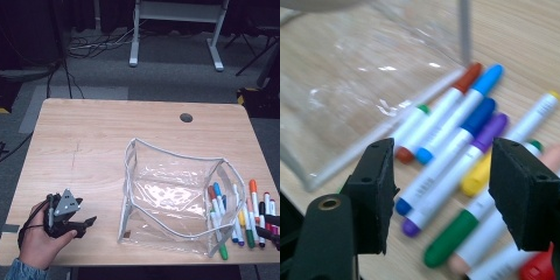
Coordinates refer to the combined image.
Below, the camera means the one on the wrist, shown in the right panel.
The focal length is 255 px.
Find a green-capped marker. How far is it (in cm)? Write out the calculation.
Position in the image: (455, 237)
Edge pixels: (426, 265), (471, 215)
Apparent span = sqrt((471 - 426)**2 + (265 - 215)**2) = 67 px
Actual span ~ 4.7 cm
Distance from the camera = focal length * actual span / apparent span = 255 * 4.7 / 67 = 17.9 cm
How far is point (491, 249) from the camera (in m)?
0.187
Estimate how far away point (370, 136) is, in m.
0.238
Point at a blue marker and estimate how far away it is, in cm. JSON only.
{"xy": [449, 154], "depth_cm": 21.3}
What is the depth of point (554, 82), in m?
0.266
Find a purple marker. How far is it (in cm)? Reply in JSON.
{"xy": [455, 175], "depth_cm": 20.3}
